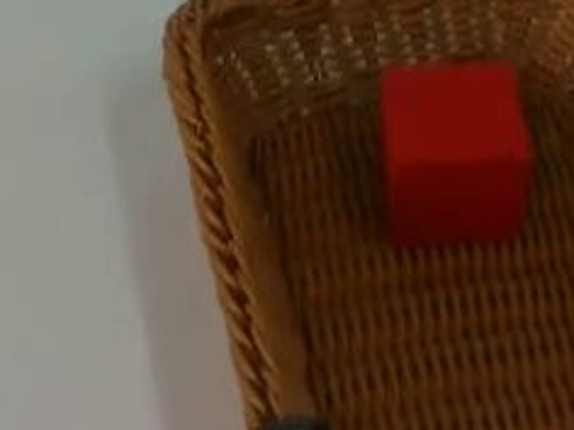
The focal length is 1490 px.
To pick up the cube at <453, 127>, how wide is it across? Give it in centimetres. About 5.3 cm.
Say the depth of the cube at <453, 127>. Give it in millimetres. About 550 mm.
